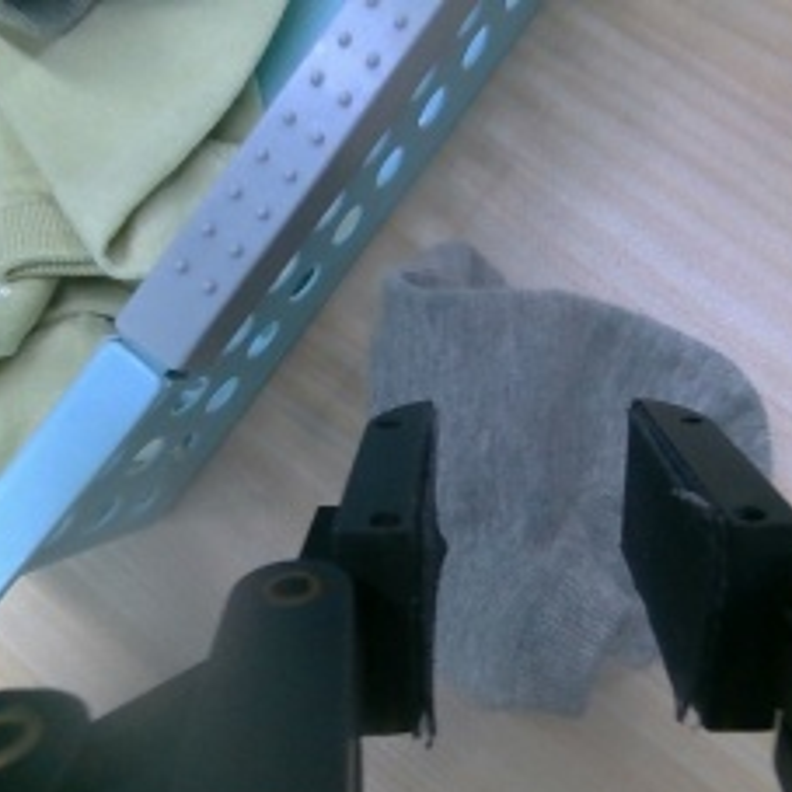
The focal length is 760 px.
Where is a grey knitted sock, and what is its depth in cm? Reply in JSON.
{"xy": [532, 361], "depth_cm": 17.2}
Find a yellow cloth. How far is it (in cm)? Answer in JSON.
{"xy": [29, 207], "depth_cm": 17.2}
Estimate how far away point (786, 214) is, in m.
0.170
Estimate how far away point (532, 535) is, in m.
0.174
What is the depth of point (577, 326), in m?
0.171
